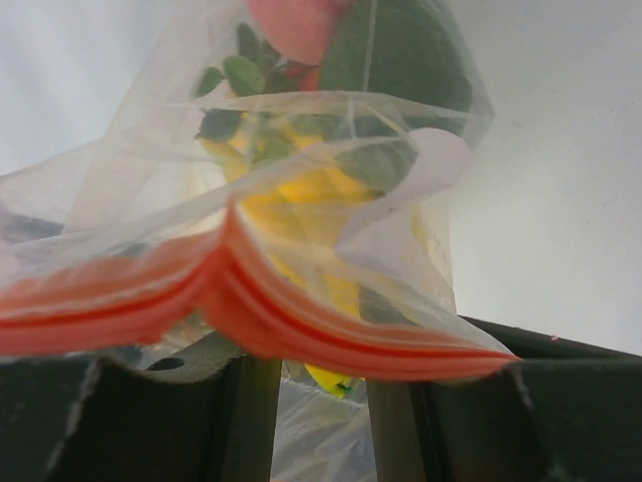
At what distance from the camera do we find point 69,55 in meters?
0.354

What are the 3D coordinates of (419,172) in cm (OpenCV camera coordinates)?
(6.2, -4.7, 25.8)

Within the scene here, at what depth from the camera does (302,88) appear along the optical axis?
244mm

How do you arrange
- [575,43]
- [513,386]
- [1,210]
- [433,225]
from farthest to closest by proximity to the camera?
1. [1,210]
2. [433,225]
3. [575,43]
4. [513,386]

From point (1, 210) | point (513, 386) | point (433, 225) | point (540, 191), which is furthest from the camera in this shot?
point (1, 210)

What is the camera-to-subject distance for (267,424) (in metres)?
0.102

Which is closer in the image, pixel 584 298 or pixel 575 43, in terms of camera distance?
pixel 575 43

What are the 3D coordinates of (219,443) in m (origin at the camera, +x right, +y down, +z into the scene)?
(-0.017, 0.032, 0.062)

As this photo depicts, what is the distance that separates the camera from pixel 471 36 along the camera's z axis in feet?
0.721

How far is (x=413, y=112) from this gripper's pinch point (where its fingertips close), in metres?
0.141

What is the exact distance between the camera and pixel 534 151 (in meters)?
0.238

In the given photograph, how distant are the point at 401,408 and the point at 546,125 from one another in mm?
222

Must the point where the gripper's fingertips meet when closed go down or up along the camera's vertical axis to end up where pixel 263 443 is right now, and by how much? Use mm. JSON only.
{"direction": "down", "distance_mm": 32}

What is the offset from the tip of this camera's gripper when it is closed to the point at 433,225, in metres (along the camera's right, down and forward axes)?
(0.080, -0.030, 0.135)

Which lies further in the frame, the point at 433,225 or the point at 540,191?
the point at 433,225

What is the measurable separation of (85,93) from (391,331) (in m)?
0.405

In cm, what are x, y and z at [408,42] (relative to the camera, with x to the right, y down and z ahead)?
(4.7, -11.3, 21.8)

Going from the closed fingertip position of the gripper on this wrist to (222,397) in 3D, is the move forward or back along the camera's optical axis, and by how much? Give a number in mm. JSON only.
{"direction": "back", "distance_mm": 90}

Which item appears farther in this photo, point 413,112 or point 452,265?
point 452,265

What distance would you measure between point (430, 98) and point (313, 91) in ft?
0.234

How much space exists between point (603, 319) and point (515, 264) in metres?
0.073

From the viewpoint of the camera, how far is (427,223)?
0.282 m

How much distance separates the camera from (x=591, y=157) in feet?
0.744

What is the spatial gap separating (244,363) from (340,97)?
19.7 centimetres

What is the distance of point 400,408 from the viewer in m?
0.067

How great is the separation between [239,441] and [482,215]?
245 millimetres

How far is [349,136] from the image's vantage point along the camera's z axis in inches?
9.50
